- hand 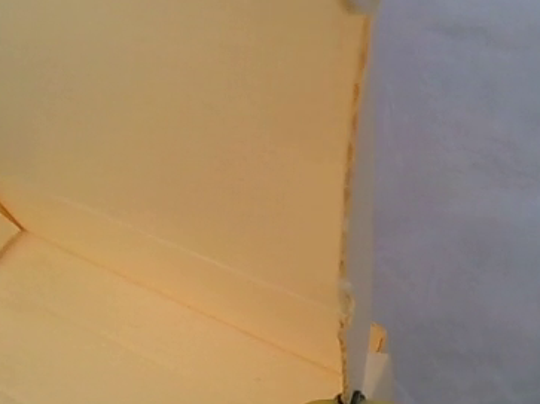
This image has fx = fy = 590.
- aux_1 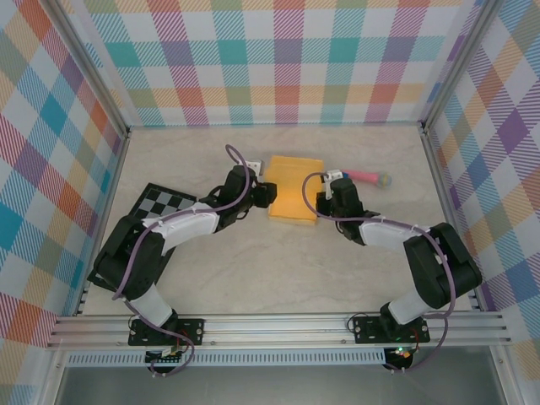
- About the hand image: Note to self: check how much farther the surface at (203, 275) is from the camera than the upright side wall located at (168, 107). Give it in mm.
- 56 mm
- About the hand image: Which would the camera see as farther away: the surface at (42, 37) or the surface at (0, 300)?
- The surface at (0, 300)
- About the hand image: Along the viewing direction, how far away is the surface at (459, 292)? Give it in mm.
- 183 mm
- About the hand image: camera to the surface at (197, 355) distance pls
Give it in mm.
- 189 mm
